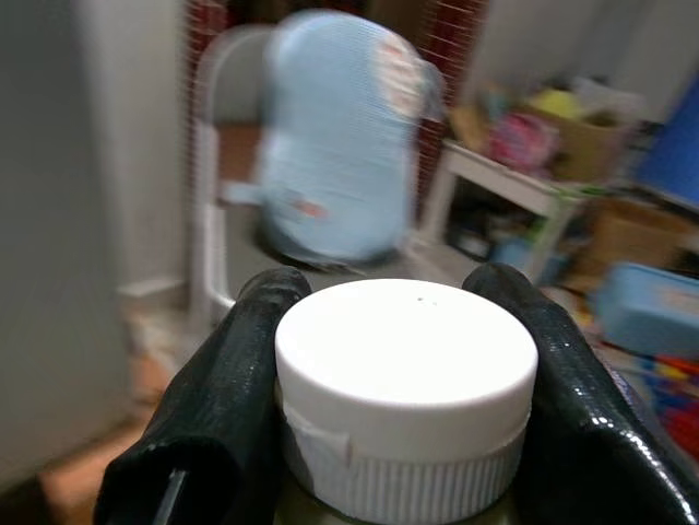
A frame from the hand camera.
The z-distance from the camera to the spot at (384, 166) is 0.828 metres.
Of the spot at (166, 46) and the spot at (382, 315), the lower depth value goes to the spot at (382, 315).
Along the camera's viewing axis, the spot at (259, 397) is 0.058 metres out.
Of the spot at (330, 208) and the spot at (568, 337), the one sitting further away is the spot at (330, 208).
